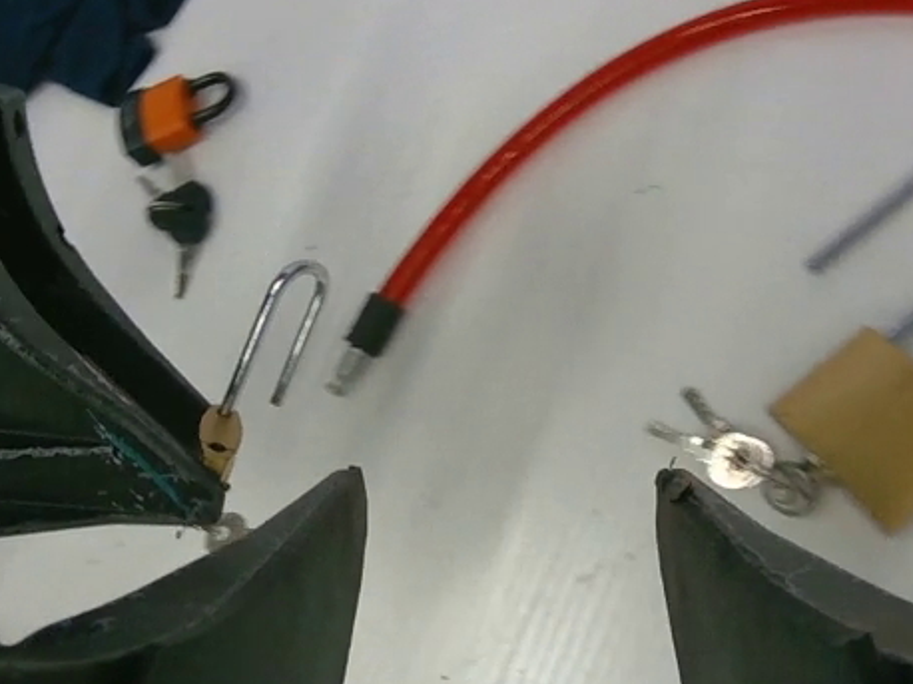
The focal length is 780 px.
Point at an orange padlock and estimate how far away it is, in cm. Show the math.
Position in the image: (178, 110)
Endpoints: (121, 136), (235, 94)
Size in the image = √((235 − 121)² + (136 − 94)²) = 121 px
Real size ≈ 7.0 cm
Distance = focal length × real size ÷ size in the image = 780 × 7.0 ÷ 121 = 45.1 cm
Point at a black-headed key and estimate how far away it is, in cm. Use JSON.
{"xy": [184, 214], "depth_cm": 41.9}
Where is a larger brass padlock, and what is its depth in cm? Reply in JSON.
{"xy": [884, 429], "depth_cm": 24.9}
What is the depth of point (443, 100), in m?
0.386
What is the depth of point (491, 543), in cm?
30.7
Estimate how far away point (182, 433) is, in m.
0.231
